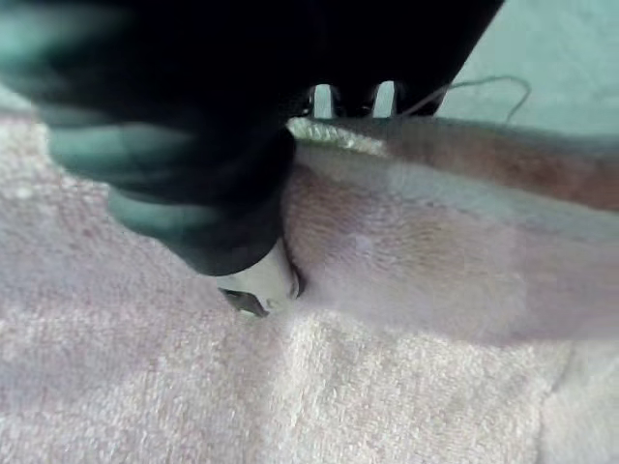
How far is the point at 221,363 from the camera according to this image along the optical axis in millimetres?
121

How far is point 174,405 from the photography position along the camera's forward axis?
4.51 inches

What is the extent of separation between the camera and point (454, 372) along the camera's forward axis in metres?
0.154

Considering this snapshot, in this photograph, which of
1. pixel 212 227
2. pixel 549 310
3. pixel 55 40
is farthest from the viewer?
pixel 549 310

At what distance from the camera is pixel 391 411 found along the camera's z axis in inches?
5.48

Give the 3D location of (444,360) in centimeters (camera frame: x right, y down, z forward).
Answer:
(7.5, 6.2, 15.3)

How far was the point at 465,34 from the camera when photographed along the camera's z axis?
6.8 centimetres

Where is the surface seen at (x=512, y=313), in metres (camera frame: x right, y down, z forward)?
(0.109, 0.037, 0.150)

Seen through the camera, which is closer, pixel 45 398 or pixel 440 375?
pixel 45 398

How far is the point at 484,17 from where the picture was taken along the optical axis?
0.215ft

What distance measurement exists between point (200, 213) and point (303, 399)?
0.099 meters

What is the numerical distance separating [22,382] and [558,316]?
25.2cm

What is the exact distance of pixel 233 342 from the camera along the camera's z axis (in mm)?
123

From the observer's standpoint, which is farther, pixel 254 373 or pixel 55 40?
pixel 254 373

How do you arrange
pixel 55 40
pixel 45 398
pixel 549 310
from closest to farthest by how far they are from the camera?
pixel 55 40 < pixel 45 398 < pixel 549 310

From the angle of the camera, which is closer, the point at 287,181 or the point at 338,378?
the point at 287,181

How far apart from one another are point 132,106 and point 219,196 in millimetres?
24

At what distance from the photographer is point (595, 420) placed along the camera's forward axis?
134 mm

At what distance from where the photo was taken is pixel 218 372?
0.394 feet

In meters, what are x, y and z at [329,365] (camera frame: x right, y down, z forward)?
(0.013, 0.056, 0.132)

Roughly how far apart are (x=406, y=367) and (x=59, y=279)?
6.45 inches

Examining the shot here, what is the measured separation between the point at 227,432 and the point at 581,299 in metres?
0.181

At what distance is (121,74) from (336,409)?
0.456 feet
